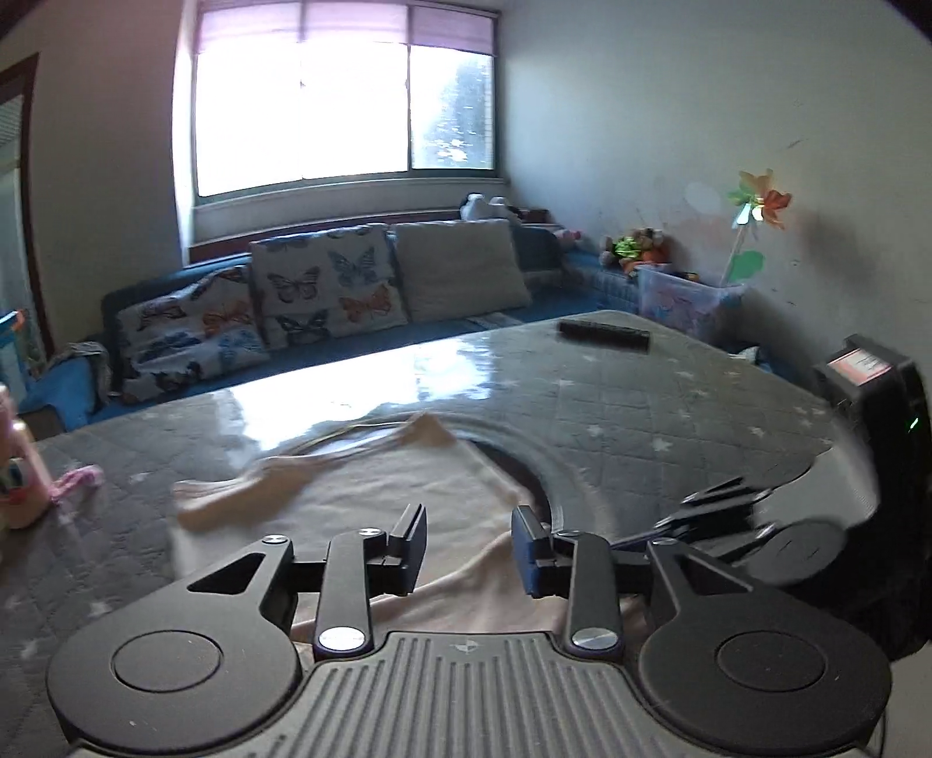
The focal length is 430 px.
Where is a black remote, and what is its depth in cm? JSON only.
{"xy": [603, 334], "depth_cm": 69.7}
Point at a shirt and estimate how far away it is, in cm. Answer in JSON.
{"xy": [372, 495], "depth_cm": 35.7}
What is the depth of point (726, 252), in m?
1.538
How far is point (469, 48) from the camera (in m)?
2.229
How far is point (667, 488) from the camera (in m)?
0.357
